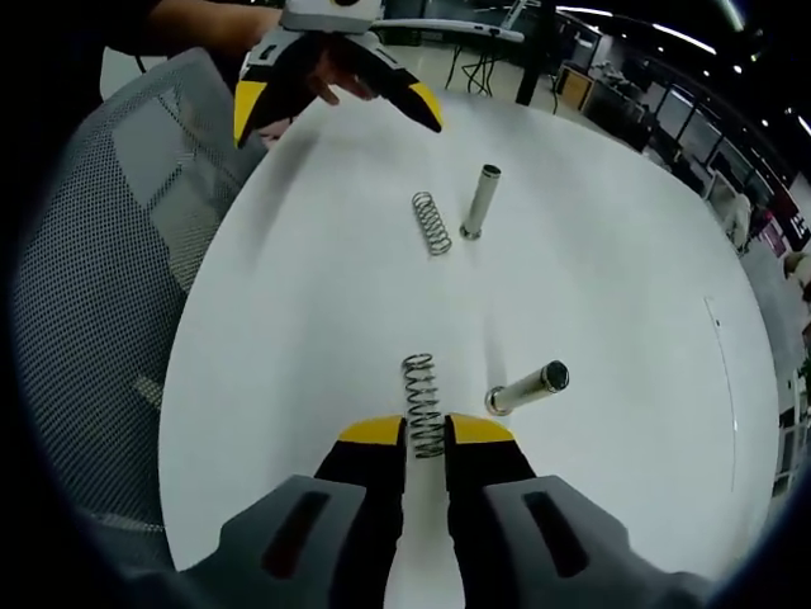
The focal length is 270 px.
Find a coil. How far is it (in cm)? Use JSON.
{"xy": [426, 428], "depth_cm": 12.0}
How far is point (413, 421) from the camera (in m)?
0.121
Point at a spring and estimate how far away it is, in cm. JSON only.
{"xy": [437, 240], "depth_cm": 18.0}
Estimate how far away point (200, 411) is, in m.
0.106
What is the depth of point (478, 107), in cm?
36.1
